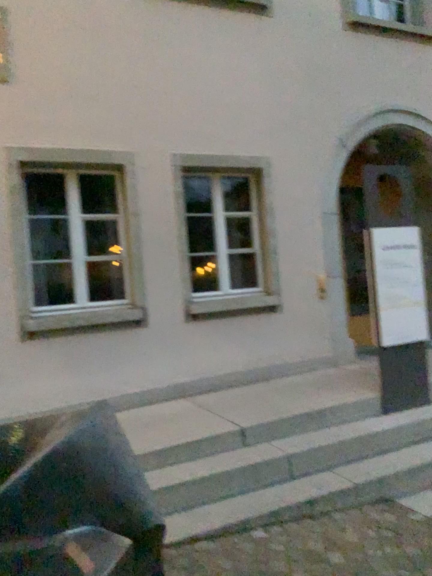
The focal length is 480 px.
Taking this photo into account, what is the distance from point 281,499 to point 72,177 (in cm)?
317

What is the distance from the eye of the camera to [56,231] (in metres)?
4.34

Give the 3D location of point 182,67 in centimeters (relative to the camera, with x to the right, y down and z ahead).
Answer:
(-32, -208, 467)

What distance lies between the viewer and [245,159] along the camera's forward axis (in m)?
4.87

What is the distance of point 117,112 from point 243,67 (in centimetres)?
147

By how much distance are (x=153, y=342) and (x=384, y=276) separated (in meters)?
2.10

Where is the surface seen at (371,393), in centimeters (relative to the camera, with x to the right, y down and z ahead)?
(132, 95, 405)

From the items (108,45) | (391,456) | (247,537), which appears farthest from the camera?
(108,45)

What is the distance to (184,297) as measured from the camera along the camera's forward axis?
4.54m

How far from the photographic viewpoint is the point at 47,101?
413 centimetres

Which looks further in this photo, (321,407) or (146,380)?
(146,380)

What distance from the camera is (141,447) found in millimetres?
3225

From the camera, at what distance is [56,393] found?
4.03 metres

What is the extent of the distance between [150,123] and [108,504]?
3919 millimetres

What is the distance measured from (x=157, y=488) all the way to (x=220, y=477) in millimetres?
405

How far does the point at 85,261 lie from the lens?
440 cm

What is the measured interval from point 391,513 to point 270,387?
1.70 meters

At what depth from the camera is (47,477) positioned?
112cm

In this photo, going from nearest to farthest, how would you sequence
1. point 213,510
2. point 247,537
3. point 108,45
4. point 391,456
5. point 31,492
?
point 31,492, point 247,537, point 213,510, point 391,456, point 108,45

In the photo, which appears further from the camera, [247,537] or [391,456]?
[391,456]

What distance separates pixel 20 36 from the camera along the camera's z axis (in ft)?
13.3

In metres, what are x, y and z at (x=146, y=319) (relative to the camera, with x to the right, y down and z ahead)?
(-0.63, 0.35, 4.39)

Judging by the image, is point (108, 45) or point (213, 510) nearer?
point (213, 510)
